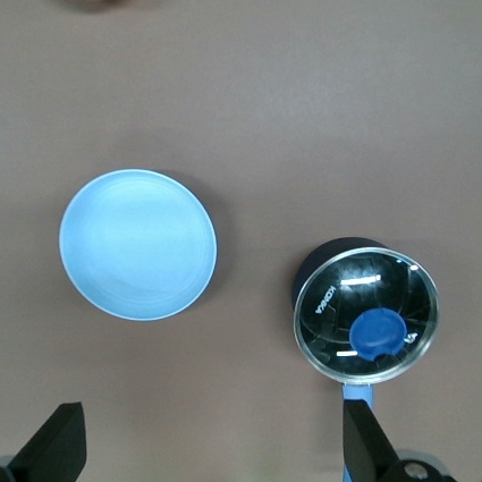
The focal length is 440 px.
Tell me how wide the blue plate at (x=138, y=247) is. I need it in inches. around 7.8 inches
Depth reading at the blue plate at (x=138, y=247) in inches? around 23.0 inches
